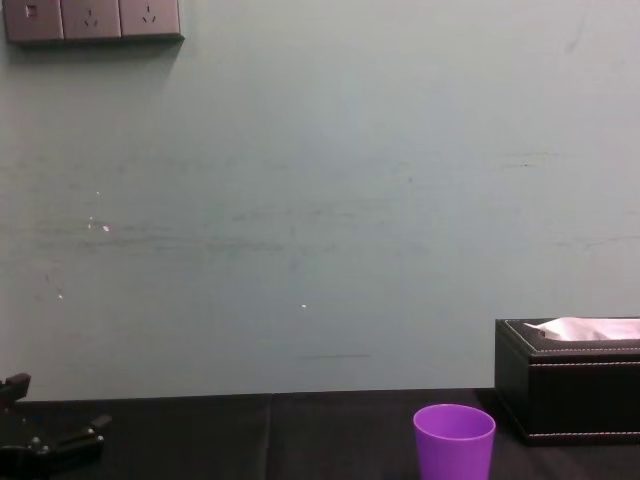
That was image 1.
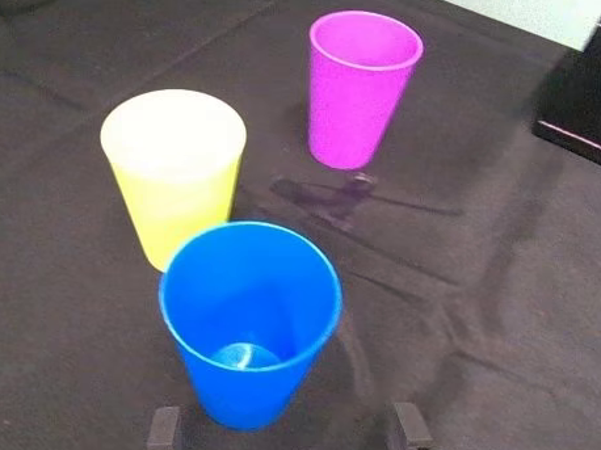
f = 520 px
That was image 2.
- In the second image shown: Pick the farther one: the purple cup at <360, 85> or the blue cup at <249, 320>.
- the purple cup
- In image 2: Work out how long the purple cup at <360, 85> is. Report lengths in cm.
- 9.3 cm
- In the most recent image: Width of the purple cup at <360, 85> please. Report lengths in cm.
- 5.7 cm
